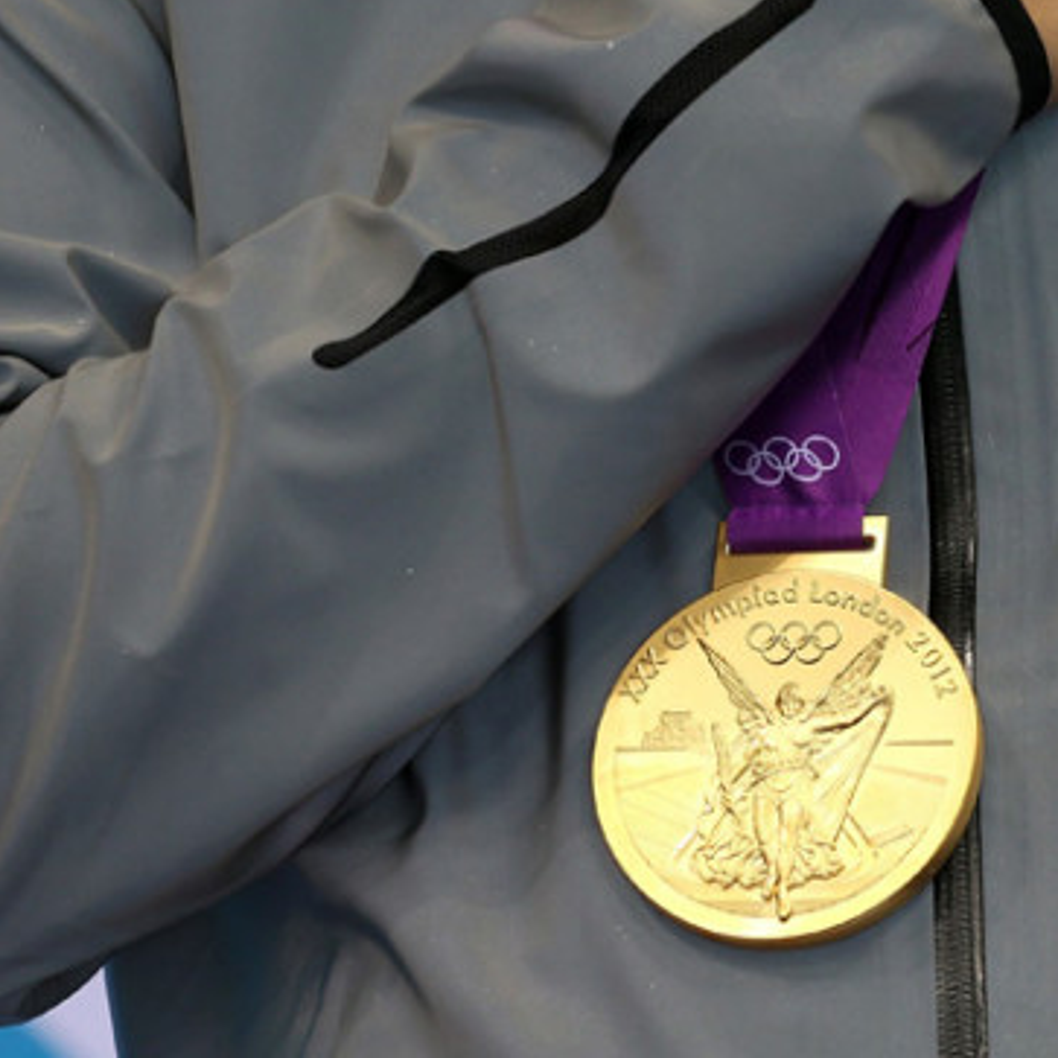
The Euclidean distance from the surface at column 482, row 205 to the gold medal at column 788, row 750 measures 0.135 meters.
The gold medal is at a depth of 1.067 meters.
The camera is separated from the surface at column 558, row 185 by 1.047 meters.
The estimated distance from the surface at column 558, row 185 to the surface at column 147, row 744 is 0.145 meters.
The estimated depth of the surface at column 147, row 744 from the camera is 1.034 meters.
